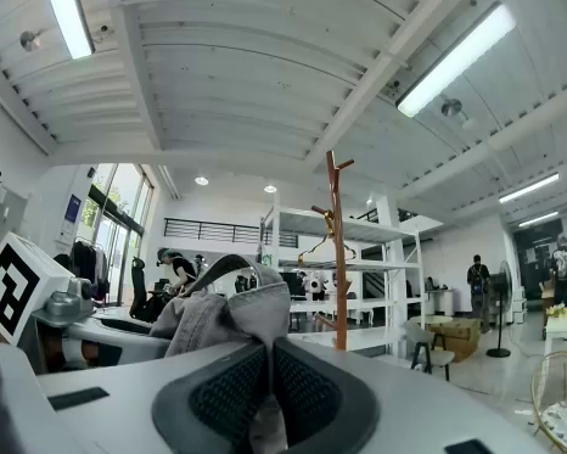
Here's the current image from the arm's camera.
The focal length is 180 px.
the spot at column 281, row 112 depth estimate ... 6.1 ft
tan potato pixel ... Not in frame
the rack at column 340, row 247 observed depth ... 2.1 ft
